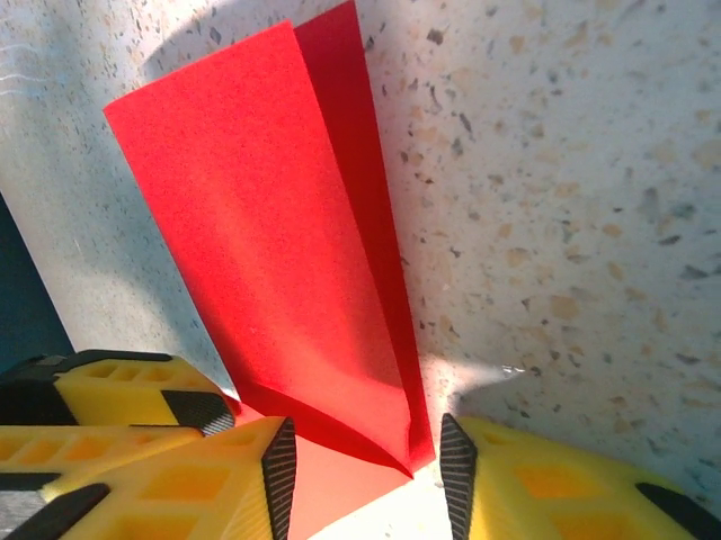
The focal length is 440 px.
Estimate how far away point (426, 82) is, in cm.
7.0
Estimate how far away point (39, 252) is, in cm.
49.2
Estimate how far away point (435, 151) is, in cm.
7.3
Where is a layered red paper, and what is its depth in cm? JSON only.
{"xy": [251, 146], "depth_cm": 10.0}
